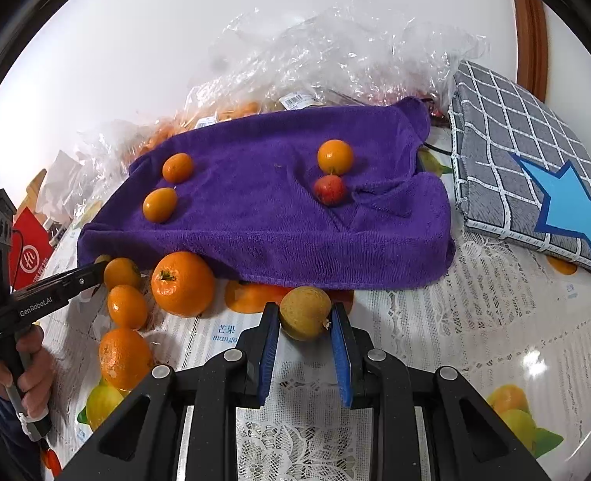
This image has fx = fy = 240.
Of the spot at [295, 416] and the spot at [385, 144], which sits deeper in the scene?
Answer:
The spot at [385, 144]
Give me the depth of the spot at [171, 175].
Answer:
About 25.2 cm
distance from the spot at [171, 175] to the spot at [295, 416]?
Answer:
About 27.1 cm
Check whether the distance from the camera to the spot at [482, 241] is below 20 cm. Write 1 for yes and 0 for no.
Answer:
1
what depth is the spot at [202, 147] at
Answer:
About 30.6 cm
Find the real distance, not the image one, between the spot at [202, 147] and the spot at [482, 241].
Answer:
About 34.4 cm
